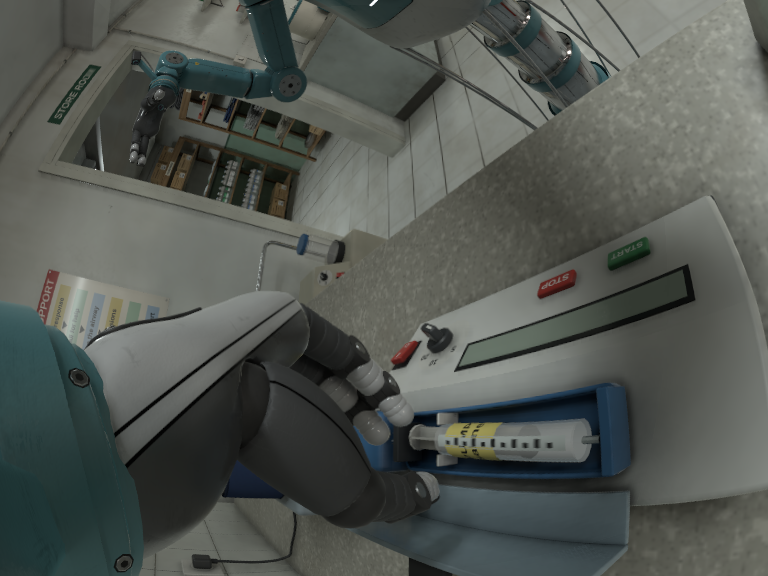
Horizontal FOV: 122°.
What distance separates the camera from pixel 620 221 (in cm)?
23.8

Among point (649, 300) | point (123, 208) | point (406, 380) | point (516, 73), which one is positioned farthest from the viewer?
point (516, 73)

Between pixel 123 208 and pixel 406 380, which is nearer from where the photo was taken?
pixel 406 380

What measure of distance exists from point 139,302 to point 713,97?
1656 mm

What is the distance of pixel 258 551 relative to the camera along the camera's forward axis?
26.84 inches

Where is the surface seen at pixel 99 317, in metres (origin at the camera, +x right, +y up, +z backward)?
(-1.128, -0.117, -1.117)

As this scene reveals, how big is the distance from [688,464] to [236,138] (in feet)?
17.723

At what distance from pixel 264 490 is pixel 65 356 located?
15.25 inches

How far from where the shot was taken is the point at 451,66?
7.172ft

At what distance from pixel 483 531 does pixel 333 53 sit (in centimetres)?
250.9

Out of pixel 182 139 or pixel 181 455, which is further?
pixel 182 139

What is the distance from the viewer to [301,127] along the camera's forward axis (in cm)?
443.0

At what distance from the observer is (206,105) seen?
11.387ft

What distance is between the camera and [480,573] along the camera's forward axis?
0.117 m

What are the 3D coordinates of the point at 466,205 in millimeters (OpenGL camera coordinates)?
(96, 96, -405)

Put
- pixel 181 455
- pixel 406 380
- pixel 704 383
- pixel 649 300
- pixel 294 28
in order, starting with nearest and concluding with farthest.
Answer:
pixel 181 455 → pixel 704 383 → pixel 649 300 → pixel 406 380 → pixel 294 28

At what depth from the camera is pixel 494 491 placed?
187 millimetres

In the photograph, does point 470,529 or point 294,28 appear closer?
point 470,529

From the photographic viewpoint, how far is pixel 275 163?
507.1 centimetres

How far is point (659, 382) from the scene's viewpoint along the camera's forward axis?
0.131m

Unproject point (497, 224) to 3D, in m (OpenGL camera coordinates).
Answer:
(0.117, 0.066, -0.357)

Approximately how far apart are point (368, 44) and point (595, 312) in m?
2.369

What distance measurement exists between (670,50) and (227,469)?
0.396 metres
